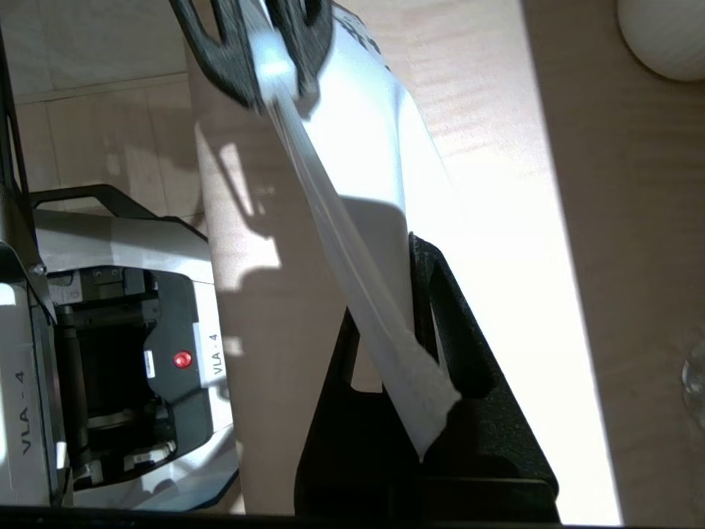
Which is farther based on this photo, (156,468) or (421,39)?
(156,468)

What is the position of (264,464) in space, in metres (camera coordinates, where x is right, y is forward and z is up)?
(-0.047, 0.253, -0.107)

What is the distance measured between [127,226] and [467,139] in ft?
2.14

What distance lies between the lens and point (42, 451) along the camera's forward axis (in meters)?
0.38

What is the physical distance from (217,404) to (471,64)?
2.118ft

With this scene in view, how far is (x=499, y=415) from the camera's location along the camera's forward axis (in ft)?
0.23

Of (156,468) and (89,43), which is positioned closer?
(156,468)

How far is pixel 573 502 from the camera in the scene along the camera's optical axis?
265 millimetres

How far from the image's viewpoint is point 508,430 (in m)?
0.07

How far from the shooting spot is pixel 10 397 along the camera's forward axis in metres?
0.35

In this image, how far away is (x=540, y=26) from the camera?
0.29 m

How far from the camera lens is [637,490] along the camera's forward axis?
0.887 feet

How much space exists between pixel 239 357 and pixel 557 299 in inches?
7.33

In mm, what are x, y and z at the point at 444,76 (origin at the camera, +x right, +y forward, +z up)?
(56, 284, 114)

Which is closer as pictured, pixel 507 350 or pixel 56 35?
pixel 507 350

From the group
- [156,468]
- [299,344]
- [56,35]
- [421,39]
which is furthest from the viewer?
[56,35]

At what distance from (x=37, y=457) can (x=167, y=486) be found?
0.41m

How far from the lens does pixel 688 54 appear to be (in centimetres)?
27.5

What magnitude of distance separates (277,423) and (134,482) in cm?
60.3

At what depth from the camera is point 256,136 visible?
269 mm

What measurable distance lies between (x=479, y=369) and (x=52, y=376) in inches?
16.94

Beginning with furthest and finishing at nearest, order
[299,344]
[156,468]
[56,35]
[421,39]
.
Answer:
1. [56,35]
2. [156,468]
3. [421,39]
4. [299,344]

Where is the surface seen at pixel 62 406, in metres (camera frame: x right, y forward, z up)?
(-0.258, 0.422, -0.127)
